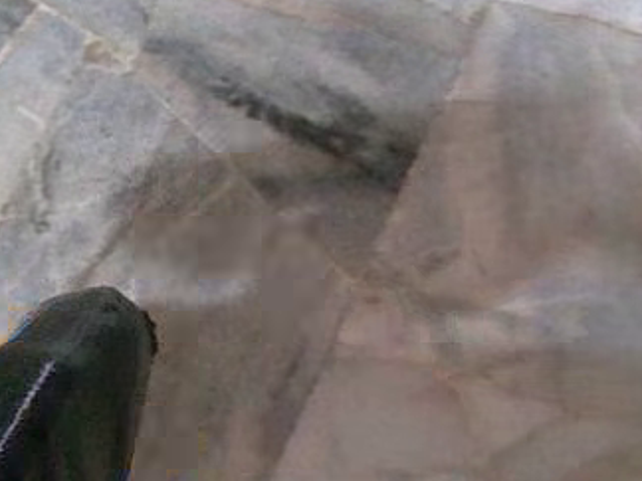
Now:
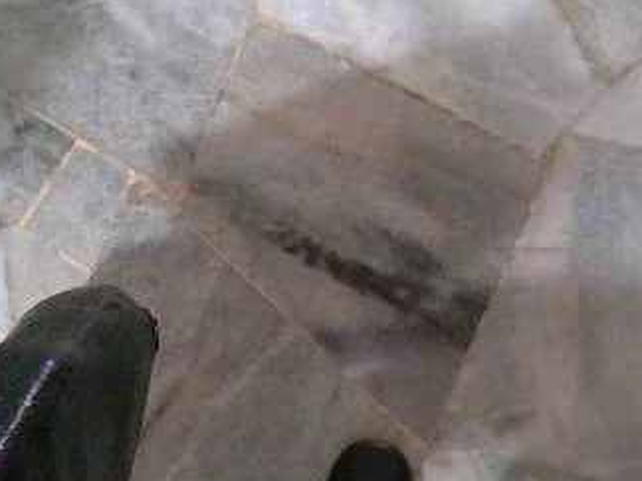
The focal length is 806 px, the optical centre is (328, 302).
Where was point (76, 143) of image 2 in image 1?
[38, 7]
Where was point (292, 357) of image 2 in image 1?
[231, 202]
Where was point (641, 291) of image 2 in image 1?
[560, 143]
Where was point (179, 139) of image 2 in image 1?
[135, 4]
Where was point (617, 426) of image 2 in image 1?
[537, 267]
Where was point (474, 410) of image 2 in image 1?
[402, 251]
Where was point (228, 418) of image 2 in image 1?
[170, 258]
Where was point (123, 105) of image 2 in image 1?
out of view
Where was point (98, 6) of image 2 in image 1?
out of view
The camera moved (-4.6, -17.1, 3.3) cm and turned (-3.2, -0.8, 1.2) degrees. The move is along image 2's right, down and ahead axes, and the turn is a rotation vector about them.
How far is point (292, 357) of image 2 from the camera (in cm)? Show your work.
In image 1: (231, 202)
Lens distortion: small
Without the rotation = (231, 202) rotated by (3.2, 0.8, -1.2) degrees = (239, 158)
Shift in y = 158 - 357 = -199 px
Pixels from centre = 158 - 302 = -144 px
Depth = (focal length × move down - pixels from centre × move ahead) / shift = (806 × (-17.1) - (-144) × 3.3) / (-199) = (-13782.6 - (-475.2)) / (-199) = -13307.4 / (-199) = 66.9 cm
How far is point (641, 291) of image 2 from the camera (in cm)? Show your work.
In image 1: (560, 143)
Lens distortion: small
Without the rotation = (560, 143) rotated by (3.2, 0.8, -1.2) degrees = (571, 90)
Shift in y = 90 - 291 = -201 px
Pixels from centre = 90 - 302 = -212 px
Depth = (focal length × move down - pixels from centre × move ahead) / shift = (806 × (-17.1) - (-212) × 3.3) / (-201) = (-13782.6 - (-699.6)) / (-201) = -13083 / (-201) = 65.1 cm
